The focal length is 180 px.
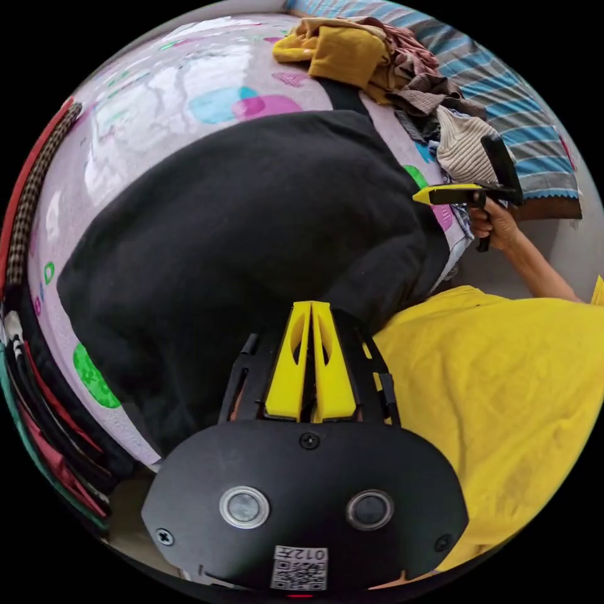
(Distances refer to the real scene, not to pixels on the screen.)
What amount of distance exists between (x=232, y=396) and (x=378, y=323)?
18.4cm

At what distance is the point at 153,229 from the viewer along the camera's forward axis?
0.123m

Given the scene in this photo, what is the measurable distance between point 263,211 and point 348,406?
6.19 inches

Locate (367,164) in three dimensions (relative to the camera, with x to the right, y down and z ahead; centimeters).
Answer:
(8.6, -19.4, 18.4)

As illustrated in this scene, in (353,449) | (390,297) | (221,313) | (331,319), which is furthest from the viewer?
(390,297)

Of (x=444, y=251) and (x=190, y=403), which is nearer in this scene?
(x=190, y=403)

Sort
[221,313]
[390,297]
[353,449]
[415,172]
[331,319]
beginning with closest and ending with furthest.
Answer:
[353,449], [331,319], [221,313], [390,297], [415,172]

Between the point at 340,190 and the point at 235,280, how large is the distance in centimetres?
14.6

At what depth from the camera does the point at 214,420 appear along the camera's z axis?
150 millimetres

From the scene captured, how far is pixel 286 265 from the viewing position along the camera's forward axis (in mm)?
154

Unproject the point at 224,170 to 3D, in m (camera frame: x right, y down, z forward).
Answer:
(-0.079, -0.137, 0.134)

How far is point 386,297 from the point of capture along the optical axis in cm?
19.5

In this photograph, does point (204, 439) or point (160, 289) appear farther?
point (160, 289)

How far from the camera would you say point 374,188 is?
18.7cm

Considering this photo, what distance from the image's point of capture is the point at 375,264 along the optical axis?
7.42 inches

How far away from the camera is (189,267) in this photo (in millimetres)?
127

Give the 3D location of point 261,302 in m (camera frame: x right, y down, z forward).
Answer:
(-0.037, -0.004, 0.151)

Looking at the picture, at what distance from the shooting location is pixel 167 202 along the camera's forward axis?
0.407 ft

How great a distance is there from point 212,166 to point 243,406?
0.681 feet

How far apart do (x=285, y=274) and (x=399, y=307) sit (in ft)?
0.526

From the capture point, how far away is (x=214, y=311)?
0.454 ft

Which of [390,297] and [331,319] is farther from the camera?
[390,297]

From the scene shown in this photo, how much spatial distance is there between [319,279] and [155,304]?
15.3 centimetres
